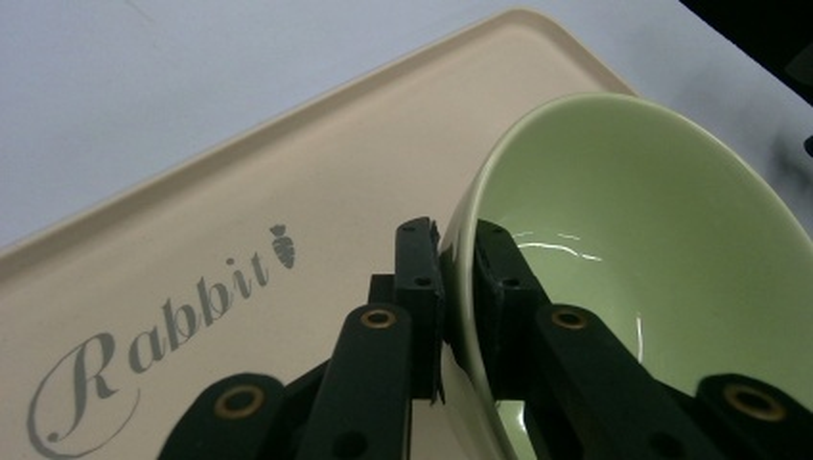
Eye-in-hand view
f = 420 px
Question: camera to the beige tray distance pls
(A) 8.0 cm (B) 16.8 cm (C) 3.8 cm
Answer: (B) 16.8 cm

